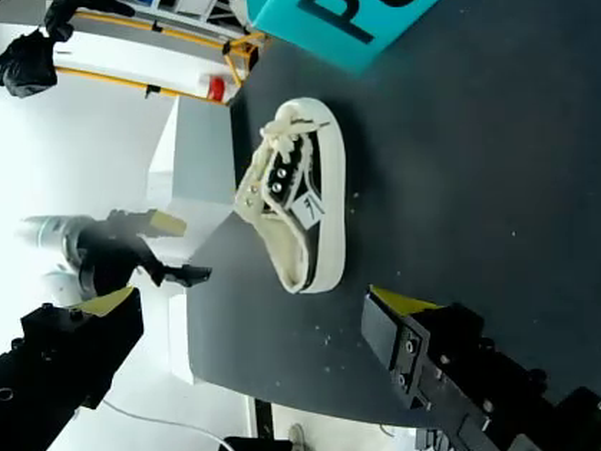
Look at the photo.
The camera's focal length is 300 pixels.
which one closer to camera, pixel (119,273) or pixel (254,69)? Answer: pixel (119,273)
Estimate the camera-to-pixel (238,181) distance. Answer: approximately 0.629 m
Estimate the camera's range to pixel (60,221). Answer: approximately 0.356 m
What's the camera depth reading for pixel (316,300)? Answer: approximately 0.390 m
